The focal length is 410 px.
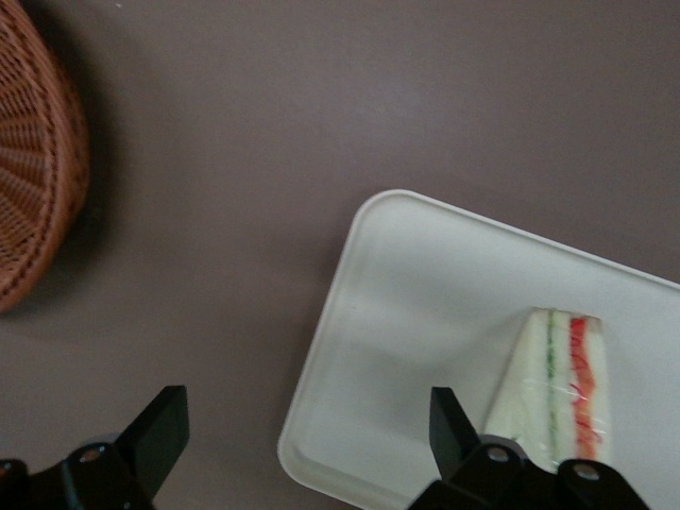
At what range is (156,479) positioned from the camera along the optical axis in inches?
4.86

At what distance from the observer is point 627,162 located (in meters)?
0.28

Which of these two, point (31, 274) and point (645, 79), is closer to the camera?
point (645, 79)

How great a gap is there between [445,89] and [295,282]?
0.18 meters

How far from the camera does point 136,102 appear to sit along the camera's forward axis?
31.9cm

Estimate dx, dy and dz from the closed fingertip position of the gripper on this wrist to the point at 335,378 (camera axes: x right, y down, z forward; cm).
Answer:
(0.6, 4.5, 17.6)

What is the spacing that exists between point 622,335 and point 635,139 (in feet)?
0.45

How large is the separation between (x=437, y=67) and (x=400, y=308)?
176 millimetres

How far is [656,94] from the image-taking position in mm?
267

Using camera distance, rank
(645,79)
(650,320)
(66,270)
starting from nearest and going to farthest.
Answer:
(645,79) < (650,320) < (66,270)

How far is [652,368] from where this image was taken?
0.30 meters

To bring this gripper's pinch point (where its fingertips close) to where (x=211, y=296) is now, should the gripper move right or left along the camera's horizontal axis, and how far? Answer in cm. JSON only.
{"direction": "left", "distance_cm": 9.7}

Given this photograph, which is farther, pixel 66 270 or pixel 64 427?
pixel 64 427

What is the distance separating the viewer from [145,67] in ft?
1.03

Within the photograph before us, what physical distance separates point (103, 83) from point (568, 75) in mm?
341

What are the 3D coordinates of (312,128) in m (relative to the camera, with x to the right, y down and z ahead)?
(-0.022, -0.098, 0.305)

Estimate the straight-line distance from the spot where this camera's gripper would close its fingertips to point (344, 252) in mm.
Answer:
160

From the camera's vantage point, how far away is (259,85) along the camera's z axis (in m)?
0.30

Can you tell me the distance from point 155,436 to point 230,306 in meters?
0.23

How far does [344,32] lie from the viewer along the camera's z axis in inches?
11.36

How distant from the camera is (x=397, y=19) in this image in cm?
28.2

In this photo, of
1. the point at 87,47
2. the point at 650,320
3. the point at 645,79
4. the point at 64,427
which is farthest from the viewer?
the point at 64,427

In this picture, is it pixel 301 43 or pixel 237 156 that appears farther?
pixel 237 156

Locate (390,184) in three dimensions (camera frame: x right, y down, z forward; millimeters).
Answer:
(35, -56, 304)

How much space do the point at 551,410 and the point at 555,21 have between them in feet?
0.81

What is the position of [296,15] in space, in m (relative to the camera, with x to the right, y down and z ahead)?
(-0.033, -0.174, 0.291)

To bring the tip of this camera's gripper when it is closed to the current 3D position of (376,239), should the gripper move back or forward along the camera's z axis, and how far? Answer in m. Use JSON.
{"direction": "forward", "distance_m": 0.149}
